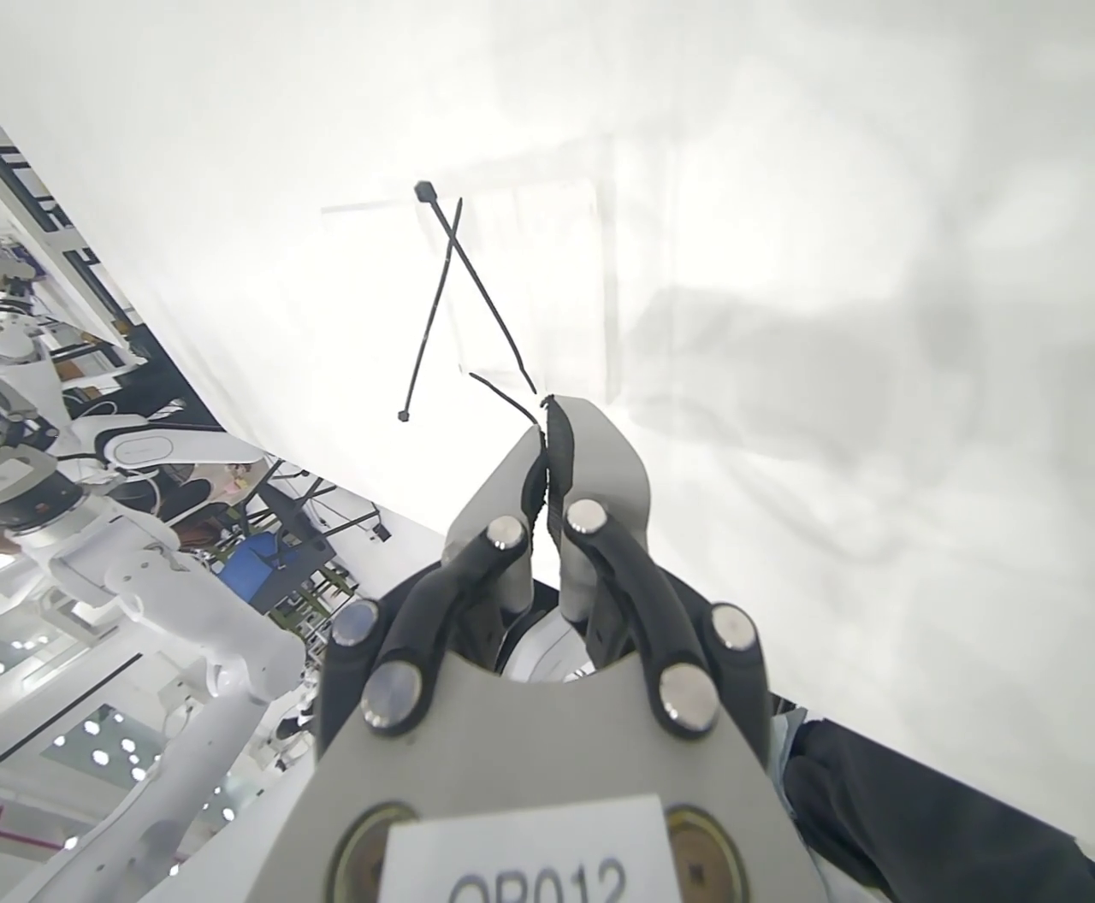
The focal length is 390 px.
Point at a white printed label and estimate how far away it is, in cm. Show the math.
Pixel: (606, 851)
Endpoints: (386, 849), (669, 849)
Size in the image = 669 - 386 = 283 px
Physical size ≈ 3.2 cm
Distance = focal length · physical size / size in the image = 390 · 3.2 / 283 = 4.4 cm
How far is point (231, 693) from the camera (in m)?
0.616
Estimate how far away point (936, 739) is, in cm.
17.3
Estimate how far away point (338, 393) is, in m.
0.319
